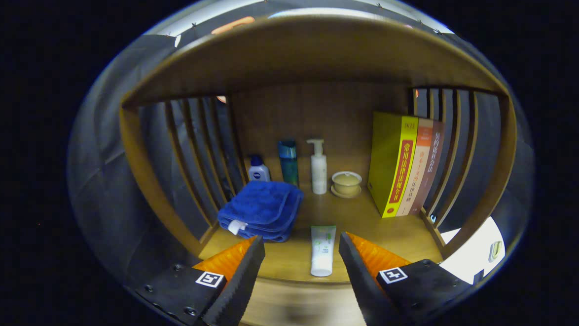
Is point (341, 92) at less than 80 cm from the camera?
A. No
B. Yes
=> B.
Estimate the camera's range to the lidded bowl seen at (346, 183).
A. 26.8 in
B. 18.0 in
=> B.
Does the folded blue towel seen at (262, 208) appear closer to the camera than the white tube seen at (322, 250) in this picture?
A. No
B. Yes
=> A.
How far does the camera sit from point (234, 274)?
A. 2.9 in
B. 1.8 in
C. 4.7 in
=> A.
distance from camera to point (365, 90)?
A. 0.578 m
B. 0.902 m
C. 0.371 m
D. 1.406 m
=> C.
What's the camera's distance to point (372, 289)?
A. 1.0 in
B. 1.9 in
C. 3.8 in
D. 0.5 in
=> B.
